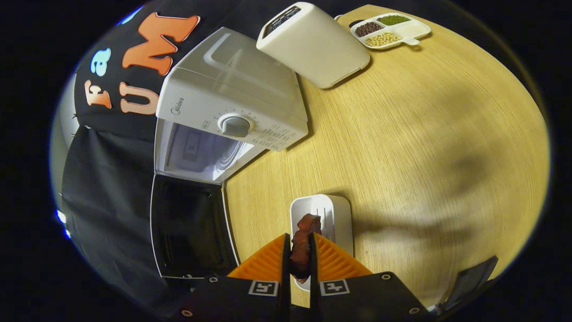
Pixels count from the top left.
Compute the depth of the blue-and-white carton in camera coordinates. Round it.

I'd need a view that shows the blue-and-white carton, and this one doesn't.

Which is further off, the surface at (x=355, y=94) or the wooden table at (x=430, y=143)?

the surface at (x=355, y=94)

I want to know how far the white toaster is from the camera. Round it.

about 18 cm

Say the depth of the surface at (x=299, y=90). Round it.

about 31 cm

depth of the small white rectangular dish at (x=332, y=216)
Round it.

about 17 cm

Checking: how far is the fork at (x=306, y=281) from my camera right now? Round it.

The camera can't see the fork from here.

what is distance of the white microwave to the camera
Round it.

about 19 cm

